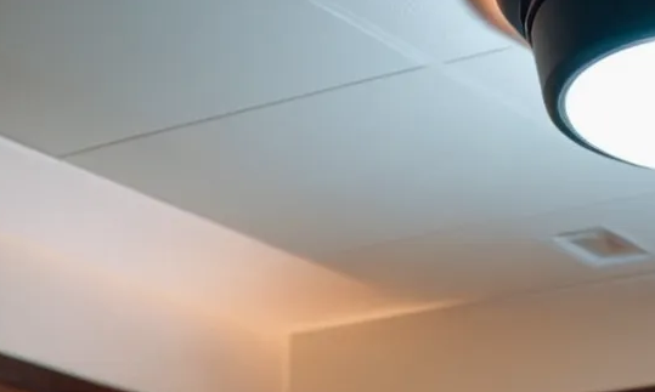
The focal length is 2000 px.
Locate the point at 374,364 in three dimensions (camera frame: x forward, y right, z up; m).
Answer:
(4.29, 0.10, -0.36)

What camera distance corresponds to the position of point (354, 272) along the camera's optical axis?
155 inches

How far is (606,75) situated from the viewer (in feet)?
8.26

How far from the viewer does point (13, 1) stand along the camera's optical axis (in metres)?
2.75

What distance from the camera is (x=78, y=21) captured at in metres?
2.81

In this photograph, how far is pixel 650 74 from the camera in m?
2.52

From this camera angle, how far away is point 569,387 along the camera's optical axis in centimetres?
399

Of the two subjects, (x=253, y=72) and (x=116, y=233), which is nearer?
(x=253, y=72)

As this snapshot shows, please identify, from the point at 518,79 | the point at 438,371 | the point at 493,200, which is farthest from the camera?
the point at 438,371

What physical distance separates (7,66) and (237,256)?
0.99 m

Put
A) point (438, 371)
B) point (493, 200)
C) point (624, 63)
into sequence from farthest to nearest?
point (438, 371) → point (493, 200) → point (624, 63)

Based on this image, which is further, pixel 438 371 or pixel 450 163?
pixel 438 371

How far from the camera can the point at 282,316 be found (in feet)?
14.1

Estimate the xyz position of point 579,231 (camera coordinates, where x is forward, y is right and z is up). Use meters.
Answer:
(3.62, 0.46, -0.06)

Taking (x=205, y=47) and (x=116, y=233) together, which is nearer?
(x=205, y=47)

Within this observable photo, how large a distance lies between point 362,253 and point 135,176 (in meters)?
0.56

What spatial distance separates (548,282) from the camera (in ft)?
13.0

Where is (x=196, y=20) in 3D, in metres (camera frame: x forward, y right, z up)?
(2.79, -0.18, 0.24)

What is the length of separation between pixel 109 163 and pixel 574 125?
981 mm

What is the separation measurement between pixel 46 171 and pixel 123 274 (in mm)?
613

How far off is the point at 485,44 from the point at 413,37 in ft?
0.34

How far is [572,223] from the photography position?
357 cm

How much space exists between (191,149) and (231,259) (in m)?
0.63
